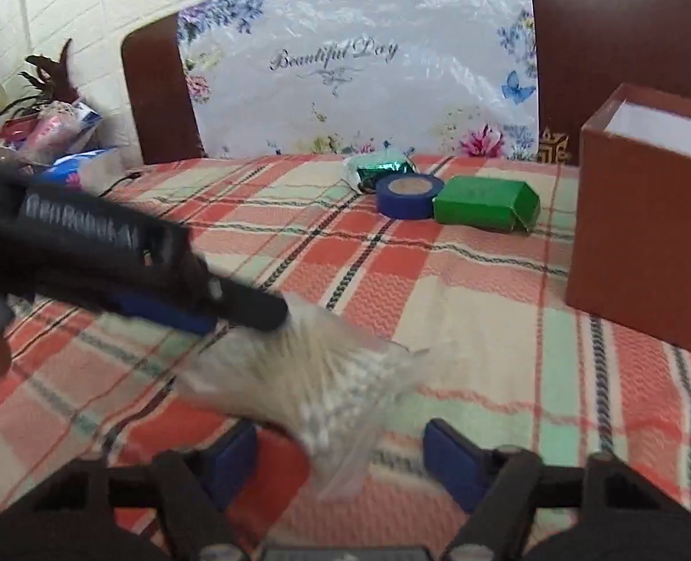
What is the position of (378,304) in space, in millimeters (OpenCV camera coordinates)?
(18, 13, 234)

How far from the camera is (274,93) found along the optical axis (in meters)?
0.516

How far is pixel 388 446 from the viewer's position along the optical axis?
156 mm

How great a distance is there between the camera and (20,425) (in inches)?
7.12

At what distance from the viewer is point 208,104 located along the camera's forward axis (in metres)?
0.566

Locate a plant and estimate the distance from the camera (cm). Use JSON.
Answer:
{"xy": [55, 78], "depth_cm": 66.4}

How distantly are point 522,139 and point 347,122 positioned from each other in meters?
0.207

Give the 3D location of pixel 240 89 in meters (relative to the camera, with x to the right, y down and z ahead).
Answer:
(-0.141, -0.264, 0.533)

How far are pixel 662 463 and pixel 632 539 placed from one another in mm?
113

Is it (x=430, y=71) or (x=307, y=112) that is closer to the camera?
(x=430, y=71)

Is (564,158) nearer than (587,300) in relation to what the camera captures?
No

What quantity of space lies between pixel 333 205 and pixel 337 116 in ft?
0.657

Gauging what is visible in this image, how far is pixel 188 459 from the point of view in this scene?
8.9 cm

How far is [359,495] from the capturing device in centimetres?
13.9

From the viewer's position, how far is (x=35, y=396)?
20.0 cm

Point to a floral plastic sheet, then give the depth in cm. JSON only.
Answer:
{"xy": [364, 67], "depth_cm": 45.5}

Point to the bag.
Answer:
(329,387)

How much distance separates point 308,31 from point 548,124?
0.294 meters

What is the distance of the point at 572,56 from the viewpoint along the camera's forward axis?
352mm

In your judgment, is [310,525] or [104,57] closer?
[310,525]
